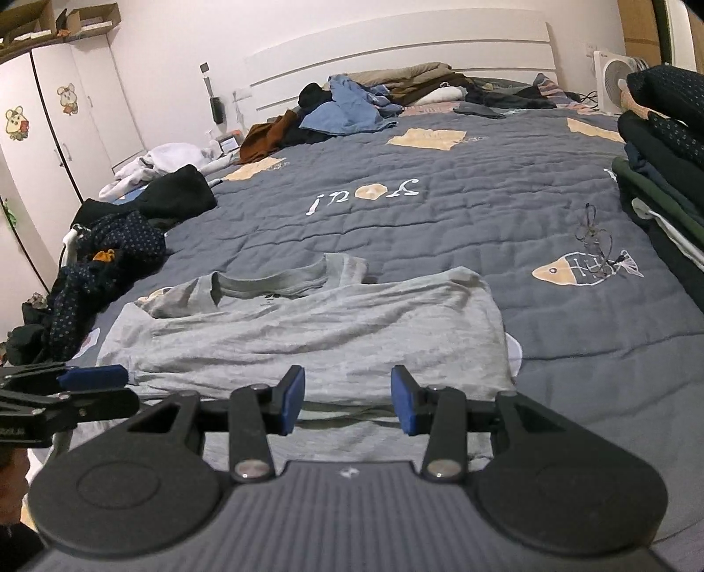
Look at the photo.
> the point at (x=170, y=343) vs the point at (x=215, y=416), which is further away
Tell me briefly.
The more distant is the point at (x=170, y=343).
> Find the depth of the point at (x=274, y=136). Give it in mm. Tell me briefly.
That's 1092 mm.
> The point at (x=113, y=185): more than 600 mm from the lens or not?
yes
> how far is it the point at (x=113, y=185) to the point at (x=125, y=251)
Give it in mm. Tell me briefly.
Somewhere around 885 mm.
